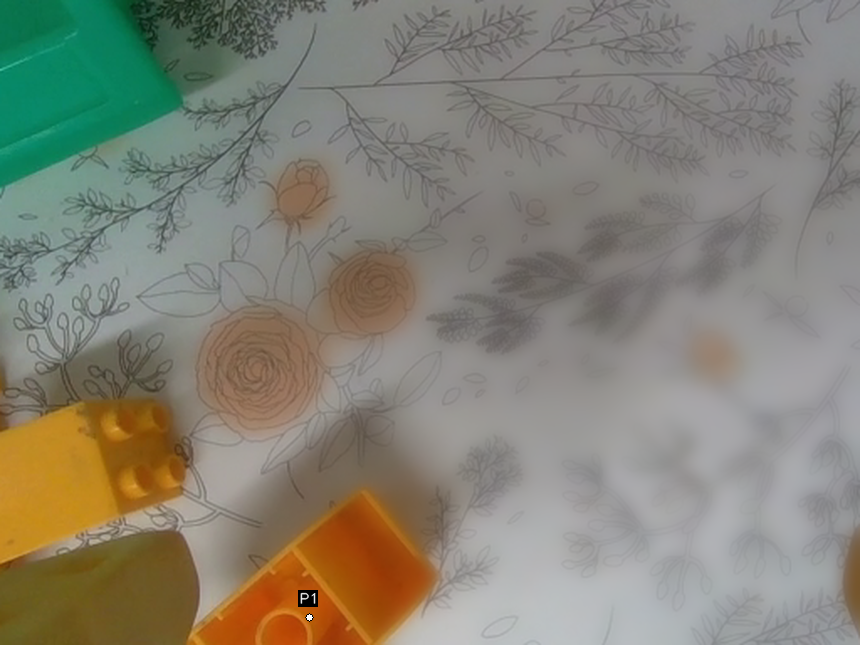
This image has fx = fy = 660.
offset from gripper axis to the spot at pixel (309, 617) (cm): left: 5, then down: 6
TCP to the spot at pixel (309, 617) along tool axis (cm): 4
